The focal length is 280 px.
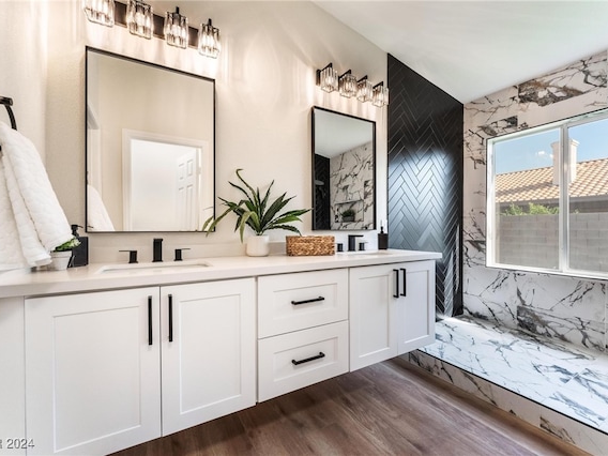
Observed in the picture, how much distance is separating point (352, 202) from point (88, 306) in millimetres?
1769

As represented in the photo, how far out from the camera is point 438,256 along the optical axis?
2.00 meters

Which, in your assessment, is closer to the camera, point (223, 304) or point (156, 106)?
point (223, 304)

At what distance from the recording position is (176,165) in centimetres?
162

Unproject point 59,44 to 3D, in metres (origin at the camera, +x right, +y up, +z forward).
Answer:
(-1.16, 0.87, 1.38)

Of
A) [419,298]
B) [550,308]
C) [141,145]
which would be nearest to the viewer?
[141,145]

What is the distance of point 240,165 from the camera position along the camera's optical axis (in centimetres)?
182

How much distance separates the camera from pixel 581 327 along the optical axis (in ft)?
7.16

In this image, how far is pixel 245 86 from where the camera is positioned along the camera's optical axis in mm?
1839

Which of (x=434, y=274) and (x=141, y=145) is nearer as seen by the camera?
(x=141, y=145)

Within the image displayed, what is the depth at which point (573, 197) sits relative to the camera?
7.55 feet

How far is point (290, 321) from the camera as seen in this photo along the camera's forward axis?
4.51 ft

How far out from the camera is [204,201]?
169cm

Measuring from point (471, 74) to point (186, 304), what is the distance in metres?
3.01

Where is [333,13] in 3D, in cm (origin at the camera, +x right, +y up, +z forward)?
(24, 168, 218)

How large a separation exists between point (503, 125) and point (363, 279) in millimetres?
2388

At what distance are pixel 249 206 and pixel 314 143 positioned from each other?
718 mm

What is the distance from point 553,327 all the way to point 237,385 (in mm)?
2726

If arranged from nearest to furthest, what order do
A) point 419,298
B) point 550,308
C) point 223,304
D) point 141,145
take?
point 223,304 → point 141,145 → point 419,298 → point 550,308

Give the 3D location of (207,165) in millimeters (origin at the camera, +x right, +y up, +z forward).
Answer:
(-571, 372, 1692)

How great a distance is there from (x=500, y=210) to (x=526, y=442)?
2.13 m

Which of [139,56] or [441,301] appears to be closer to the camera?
[139,56]

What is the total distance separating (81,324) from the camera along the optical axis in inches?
39.1
